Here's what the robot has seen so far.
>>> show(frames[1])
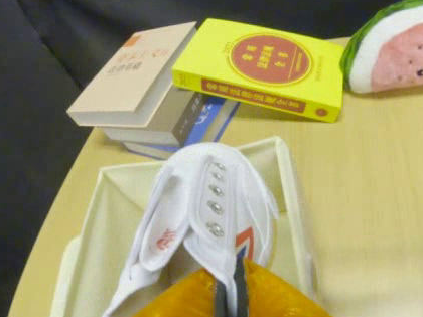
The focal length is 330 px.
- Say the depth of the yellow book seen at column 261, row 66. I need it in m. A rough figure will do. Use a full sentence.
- In camera coordinates, the yellow book seen at column 261, row 66 has a depth of 0.46 m.
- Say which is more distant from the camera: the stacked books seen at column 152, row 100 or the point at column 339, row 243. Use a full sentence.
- For the stacked books seen at column 152, row 100 versus the point at column 339, row 243, the deeper object is the stacked books seen at column 152, row 100.
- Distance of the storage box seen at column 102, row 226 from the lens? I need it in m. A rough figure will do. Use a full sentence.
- In camera coordinates, the storage box seen at column 102, row 226 has a depth of 0.30 m.
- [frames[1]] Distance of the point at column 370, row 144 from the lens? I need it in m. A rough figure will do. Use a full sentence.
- In camera coordinates, the point at column 370, row 144 has a depth of 0.40 m.
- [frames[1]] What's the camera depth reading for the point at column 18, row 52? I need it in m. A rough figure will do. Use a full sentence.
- The z-distance from the camera to the point at column 18, row 52 is 0.74 m.
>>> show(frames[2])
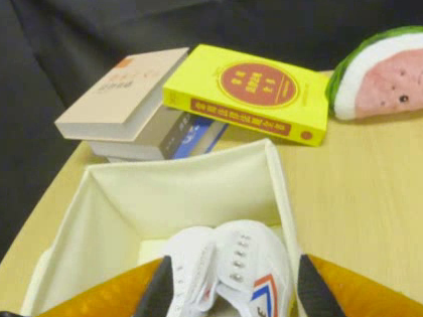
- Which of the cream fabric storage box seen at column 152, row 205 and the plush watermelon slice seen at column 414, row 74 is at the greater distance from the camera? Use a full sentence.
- Seen from the camera, of the cream fabric storage box seen at column 152, row 205 and the plush watermelon slice seen at column 414, row 74 the further one is the plush watermelon slice.
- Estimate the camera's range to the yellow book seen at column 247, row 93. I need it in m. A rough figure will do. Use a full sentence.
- The yellow book seen at column 247, row 93 is at a depth of 0.48 m.
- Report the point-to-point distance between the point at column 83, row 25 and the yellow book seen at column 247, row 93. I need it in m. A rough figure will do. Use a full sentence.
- The Euclidean distance from the point at column 83, row 25 to the yellow book seen at column 247, row 93 measures 0.57 m.
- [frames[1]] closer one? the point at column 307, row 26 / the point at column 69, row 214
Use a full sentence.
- Of the point at column 307, row 26 and the point at column 69, row 214, the camera is closer to the point at column 69, row 214.
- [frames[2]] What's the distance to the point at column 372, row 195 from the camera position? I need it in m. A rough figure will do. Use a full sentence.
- Looking through the camera, the point at column 372, row 195 is about 0.37 m away.
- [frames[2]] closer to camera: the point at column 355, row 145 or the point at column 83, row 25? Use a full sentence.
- Measured from the camera, the closer of the point at column 355, row 145 and the point at column 83, row 25 is the point at column 355, row 145.
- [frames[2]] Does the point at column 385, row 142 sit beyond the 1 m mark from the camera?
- no
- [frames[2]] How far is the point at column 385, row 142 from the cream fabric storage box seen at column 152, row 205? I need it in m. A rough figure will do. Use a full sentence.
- The segment joining the point at column 385, row 142 and the cream fabric storage box seen at column 152, row 205 has a length of 0.34 m.
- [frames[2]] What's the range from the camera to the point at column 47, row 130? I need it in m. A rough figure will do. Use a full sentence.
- The point at column 47, row 130 has a depth from the camera of 0.88 m.
